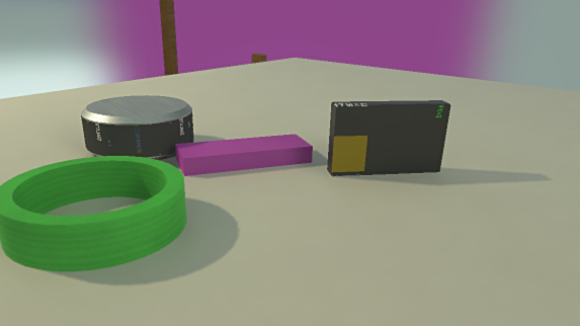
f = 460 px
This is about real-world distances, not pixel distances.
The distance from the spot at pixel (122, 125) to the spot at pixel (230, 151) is 7.9 centimeters.
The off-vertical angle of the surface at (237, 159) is 0 deg.
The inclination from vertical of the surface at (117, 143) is 0 deg.
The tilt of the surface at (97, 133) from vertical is 0 deg.
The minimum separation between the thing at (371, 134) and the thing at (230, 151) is 2.0 centimeters.
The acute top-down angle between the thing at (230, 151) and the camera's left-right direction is 22 deg.
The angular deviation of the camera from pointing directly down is 71 deg.
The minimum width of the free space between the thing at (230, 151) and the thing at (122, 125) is 0.5 centimeters.
